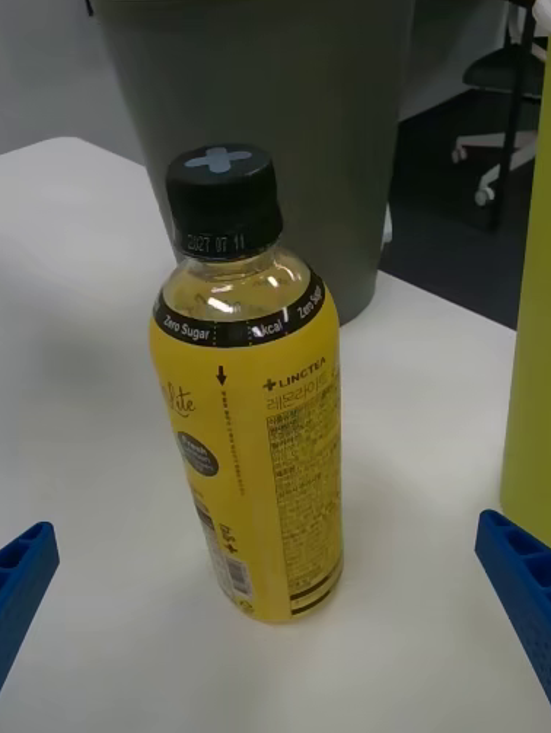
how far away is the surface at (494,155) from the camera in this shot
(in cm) 252.7
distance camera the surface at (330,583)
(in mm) 261
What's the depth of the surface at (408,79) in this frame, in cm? 268.4
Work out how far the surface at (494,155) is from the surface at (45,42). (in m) 1.873
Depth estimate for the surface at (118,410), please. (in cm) 38.8
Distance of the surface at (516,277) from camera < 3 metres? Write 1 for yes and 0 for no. 1
